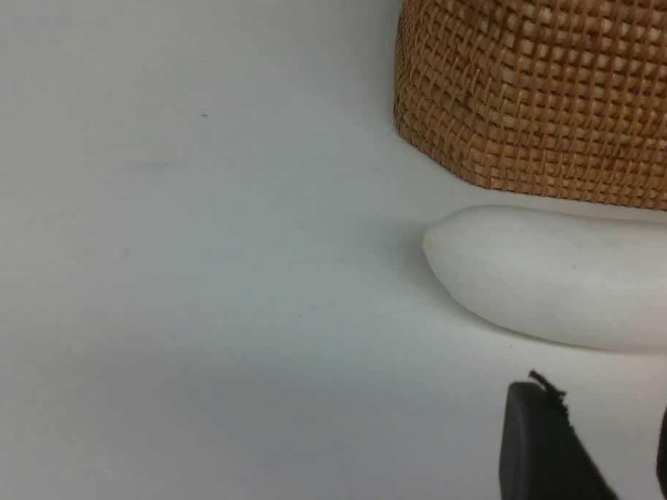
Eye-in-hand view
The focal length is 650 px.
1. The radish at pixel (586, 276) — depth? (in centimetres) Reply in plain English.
From where the picture was taken, the radish at pixel (586, 276) is about 24.0 cm away.
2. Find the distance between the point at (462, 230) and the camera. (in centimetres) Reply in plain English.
The z-distance from the camera to the point at (462, 230) is 25.6 cm.
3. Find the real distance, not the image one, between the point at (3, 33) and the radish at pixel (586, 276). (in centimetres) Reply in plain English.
The point at (3, 33) and the radish at pixel (586, 276) sit about 33.9 cm from each other.
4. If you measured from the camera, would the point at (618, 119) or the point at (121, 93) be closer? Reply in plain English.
Comparing the point at (618, 119) with the point at (121, 93), the nearer to the camera is the point at (618, 119).
